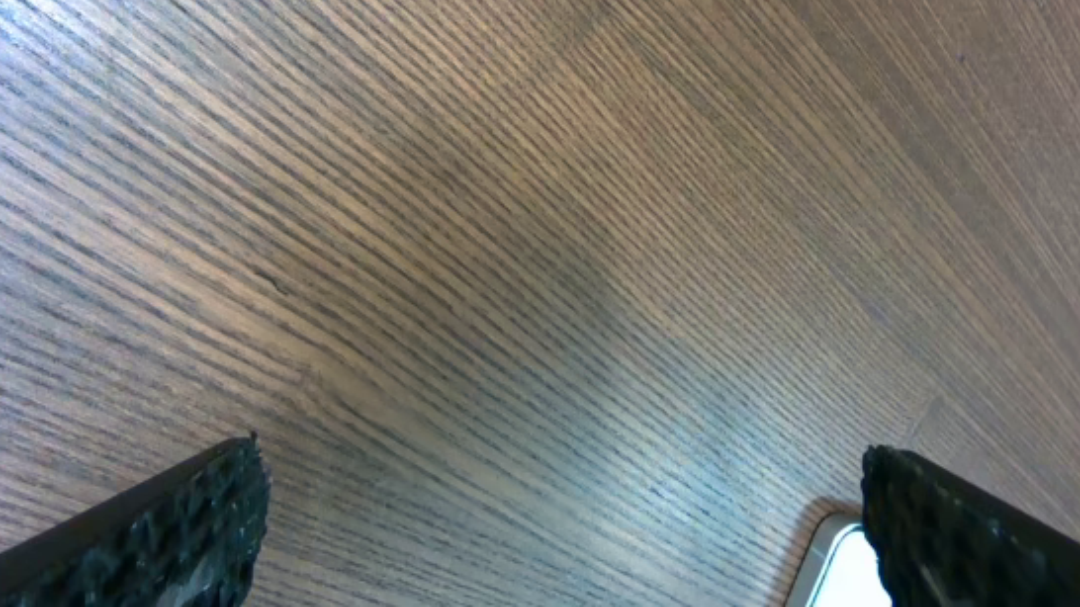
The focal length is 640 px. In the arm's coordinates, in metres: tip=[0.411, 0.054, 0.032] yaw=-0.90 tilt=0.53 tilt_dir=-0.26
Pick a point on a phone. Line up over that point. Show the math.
Phone: at (837, 548)
Spot straight below the gripper: (480, 383)
Error right in the picture: about 0.106 m
Error up in the picture: about -0.065 m
Picture right, in the arm's axes = (cos(yaw), sin(yaw)) = (cos(-0.90), sin(-0.90)) = (0.622, -0.783)
Picture up, in the arm's axes = (-sin(yaw), cos(yaw)) = (0.783, 0.622)
Move = error right * picture right + error up * picture up = 0.106 * (0.622, -0.783) + (-0.065) * (0.783, 0.622) = (0.015, -0.123) m
New position = tip + move = (0.411, 0.054) + (0.015, -0.123) = (0.426, -0.069) m
Length of the move = sqrt(0.015^2 + (-0.123)^2) = 0.124 m
Lined up before the move (within 0.02 m)? 0.124 >= 0.02, so no
